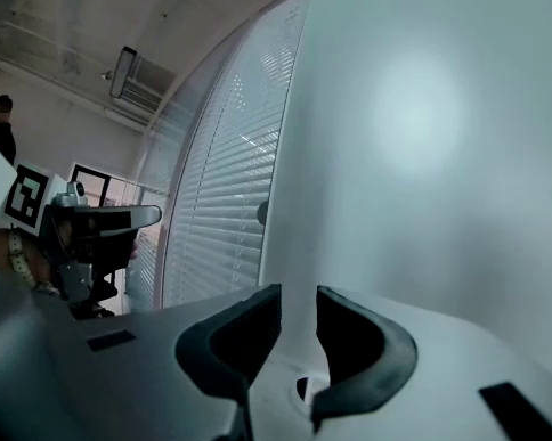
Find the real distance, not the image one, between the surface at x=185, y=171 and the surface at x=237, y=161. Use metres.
0.25 metres.
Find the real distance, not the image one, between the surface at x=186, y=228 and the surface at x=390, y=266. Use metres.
0.44 metres.
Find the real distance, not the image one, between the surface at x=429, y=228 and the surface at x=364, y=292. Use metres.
0.08 metres.
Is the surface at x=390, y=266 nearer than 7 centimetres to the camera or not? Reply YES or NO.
NO.
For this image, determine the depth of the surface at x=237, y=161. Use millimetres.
331 millimetres.
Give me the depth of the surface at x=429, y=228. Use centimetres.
11 centimetres.
